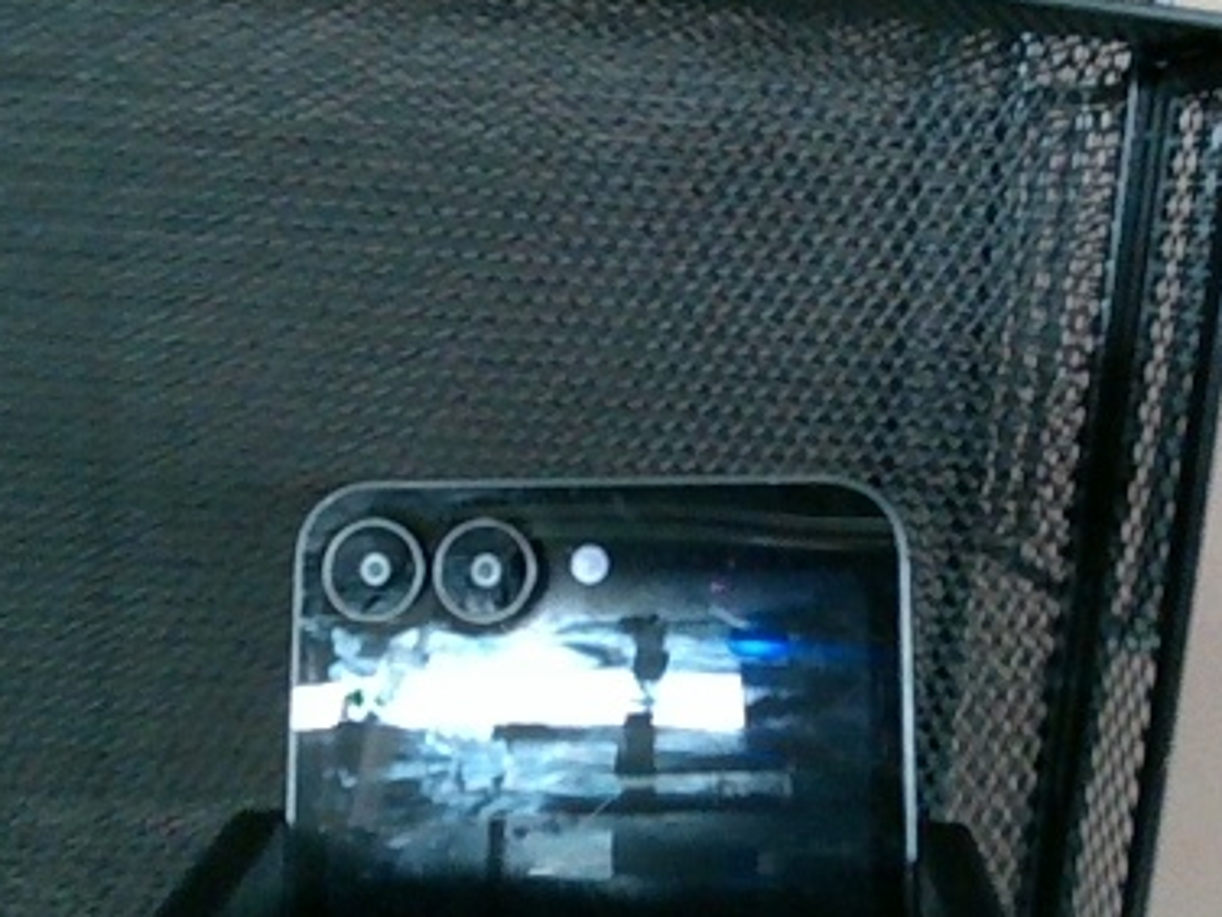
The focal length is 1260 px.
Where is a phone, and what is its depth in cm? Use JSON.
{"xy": [602, 798], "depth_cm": 14.6}
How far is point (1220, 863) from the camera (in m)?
0.35
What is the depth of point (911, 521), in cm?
31.5
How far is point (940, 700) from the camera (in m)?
0.27
